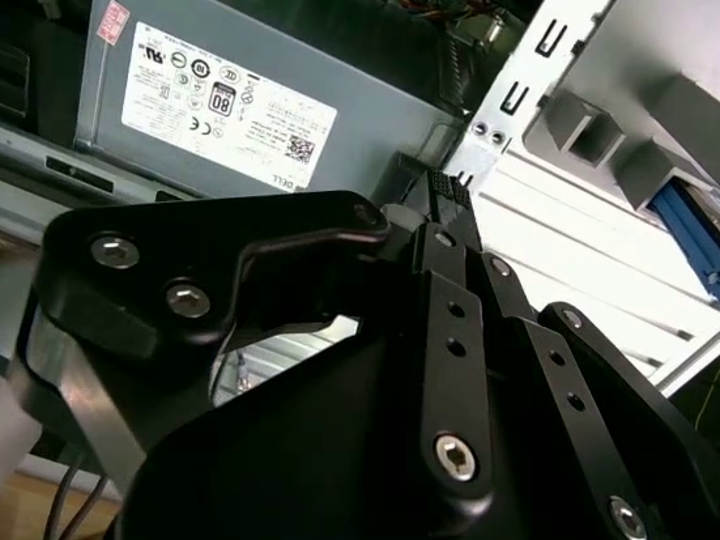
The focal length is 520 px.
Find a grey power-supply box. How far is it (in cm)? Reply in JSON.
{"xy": [245, 73], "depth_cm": 19.2}
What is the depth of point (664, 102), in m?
0.333
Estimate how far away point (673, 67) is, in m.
0.329
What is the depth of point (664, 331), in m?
0.460
